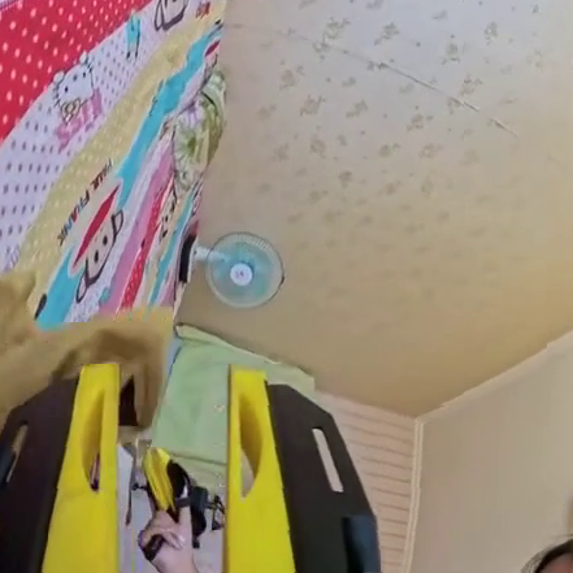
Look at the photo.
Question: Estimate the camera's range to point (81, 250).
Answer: 44.3 cm

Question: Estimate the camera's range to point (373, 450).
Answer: 263.7 cm

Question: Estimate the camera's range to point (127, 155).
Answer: 53.2 cm

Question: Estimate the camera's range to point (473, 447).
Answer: 223.6 cm

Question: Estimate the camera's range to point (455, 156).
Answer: 129.9 cm

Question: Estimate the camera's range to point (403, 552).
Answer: 228.4 cm

